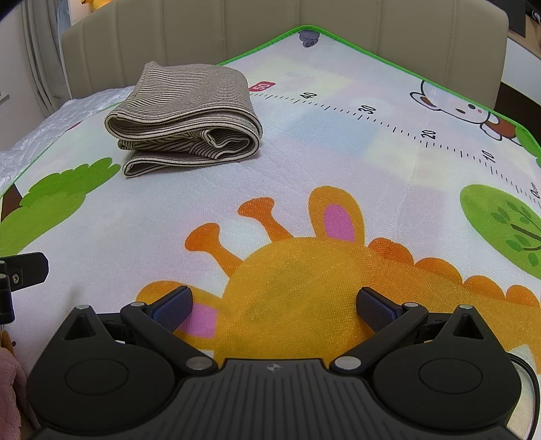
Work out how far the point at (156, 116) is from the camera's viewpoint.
21.7 centimeters
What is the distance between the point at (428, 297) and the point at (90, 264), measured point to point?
25.1 centimeters
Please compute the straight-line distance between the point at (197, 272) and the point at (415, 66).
61.9 centimeters
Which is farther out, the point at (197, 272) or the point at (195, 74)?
the point at (195, 74)
